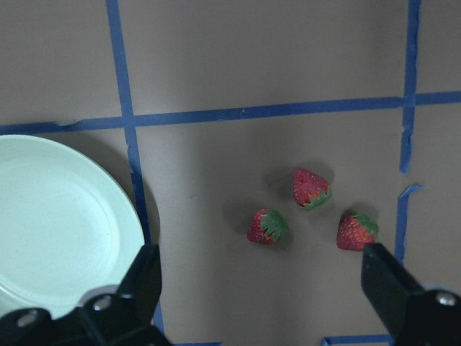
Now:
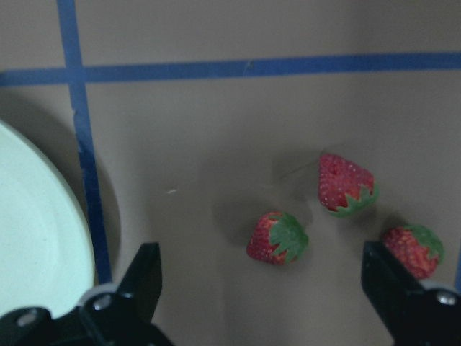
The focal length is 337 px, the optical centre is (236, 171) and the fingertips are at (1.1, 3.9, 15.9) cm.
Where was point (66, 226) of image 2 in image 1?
[123, 224]
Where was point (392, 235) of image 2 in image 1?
[345, 221]
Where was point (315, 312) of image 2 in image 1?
[296, 280]
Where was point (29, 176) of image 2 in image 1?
[97, 190]
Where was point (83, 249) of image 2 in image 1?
[137, 238]
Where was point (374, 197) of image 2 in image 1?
[328, 196]
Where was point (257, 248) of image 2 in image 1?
[253, 233]
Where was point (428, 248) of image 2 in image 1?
[366, 228]
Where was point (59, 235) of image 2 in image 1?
[118, 230]
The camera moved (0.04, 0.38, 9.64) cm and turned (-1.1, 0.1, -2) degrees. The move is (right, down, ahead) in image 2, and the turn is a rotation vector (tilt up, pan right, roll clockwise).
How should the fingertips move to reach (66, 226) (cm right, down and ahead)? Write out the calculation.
Same point in image 1: (123, 224)
Lens distortion: small
Without the rotation = (123, 224) rotated by (1.1, -0.1, 2) degrees = (121, 213)
Parallax in x = 121 - 66 = 55 px
Pixels from centre = 121 - 236 = -115 px
Depth = (focal length × move right - pixels from centre × move ahead) / parallax = (337 × 0.04 - (-115) × 9.64) / 55 = (13.48 - (-1108.6)) / 55 = 1122.08 / 55 = 20.4 cm
Right of the camera = (x - centre x) × depth / focal length = (66 - 236) × 20.4 / 337 = -10.3 cm
Down from the camera = (y - centre y) × depth / focal length = (226 - 171) × 20.4 / 337 = 3.3 cm
Offset = (right, down, depth) - fingertips = (-10.3, 3.3, 20.4) - (1.1, 3.9, 15.9) = (-11.4, -0.6, 4.5) cm
Between the fingers? no
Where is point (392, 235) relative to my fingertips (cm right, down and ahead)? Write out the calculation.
Same point in image 1: (345, 221)
Lens distortion: small
Without the rotation = (345, 221) rotated by (1.1, -0.1, 2) degrees = (342, 218)
Parallax in x = 342 - 392 = -50 px
Pixels from centre = 342 - 236 = 106 px
Depth = (focal length × move right - pixels from centre × move ahead) / parallax = (337 × 0.04 - 106 × 9.64) / (-50) = (13.48 - 1021.84) / (-50) = -1008.36 / (-50) = 20.2 cm
Right of the camera = (x - centre x) × depth / focal length = (392 - 236) × 20.2 / 337 = 9.4 cm
Down from the camera = (y - centre y) × depth / focal length = (235 - 171) × 20.2 / 337 = 3.8 cm
Offset = (right, down, depth) - fingertips = (9.4, 3.8, 20.2) - (1.1, 3.9, 15.9) = (8.3, -0.1, 4.3) cm
Between the fingers? no
